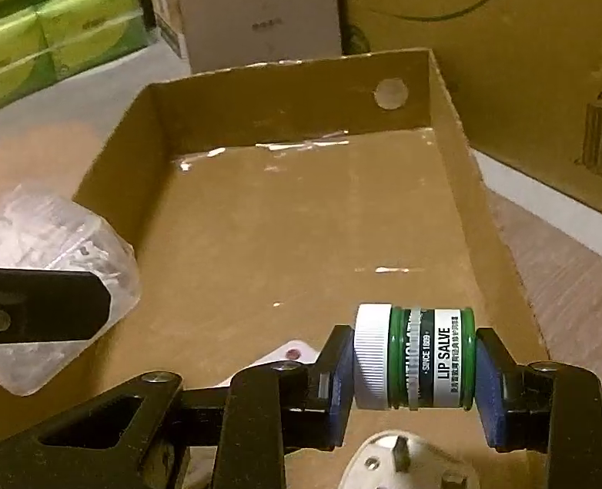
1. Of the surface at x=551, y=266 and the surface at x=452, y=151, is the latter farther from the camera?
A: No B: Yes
B
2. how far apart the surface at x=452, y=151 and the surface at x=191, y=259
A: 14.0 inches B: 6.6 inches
B
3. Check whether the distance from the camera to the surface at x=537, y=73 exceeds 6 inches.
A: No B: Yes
B
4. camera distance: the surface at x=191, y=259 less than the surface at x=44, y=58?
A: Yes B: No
A
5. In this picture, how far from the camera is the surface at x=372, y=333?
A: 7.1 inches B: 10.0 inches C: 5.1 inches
C
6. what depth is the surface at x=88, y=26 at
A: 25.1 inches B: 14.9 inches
A
